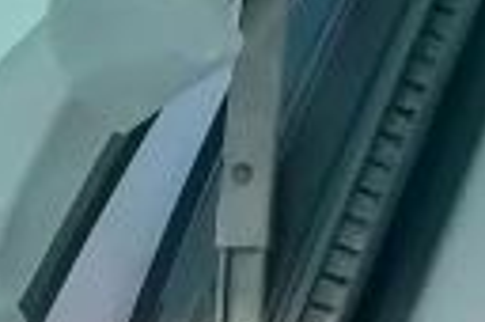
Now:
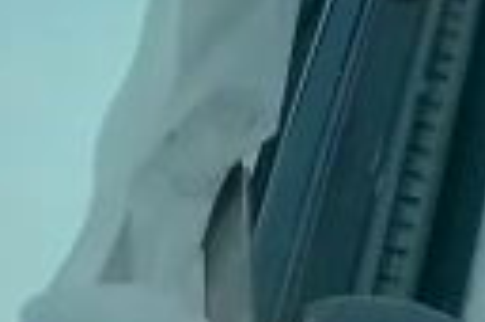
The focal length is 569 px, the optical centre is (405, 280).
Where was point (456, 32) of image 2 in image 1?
out of view
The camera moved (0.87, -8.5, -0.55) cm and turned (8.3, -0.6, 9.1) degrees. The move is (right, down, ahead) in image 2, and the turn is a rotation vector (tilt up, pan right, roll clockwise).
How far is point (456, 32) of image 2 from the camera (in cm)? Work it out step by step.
Match in image 1: out of view, so can't triangulate
Depth by eye ≈ 33.0 cm
